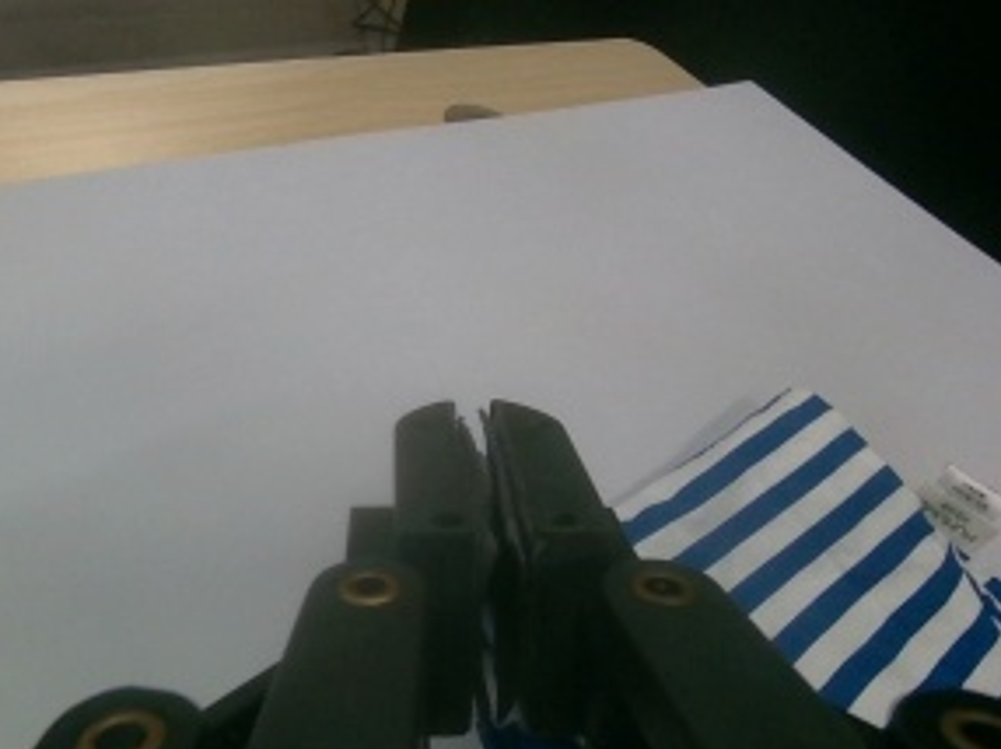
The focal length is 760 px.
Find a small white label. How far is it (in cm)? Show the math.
Location: (967, 505)
Edge pixels: (942, 527), (981, 483)
Span in the image = √((981 - 942)² + (527 - 483)²) = 59 px
Real span ≈ 2.2 cm
Depth = focal length × real span / span in the image = 760 × 2.2 / 59 = 28.3 cm
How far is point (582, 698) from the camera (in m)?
0.078
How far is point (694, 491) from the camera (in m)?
0.268
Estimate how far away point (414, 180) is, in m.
0.353
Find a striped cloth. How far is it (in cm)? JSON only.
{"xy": [831, 540], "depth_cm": 26.8}
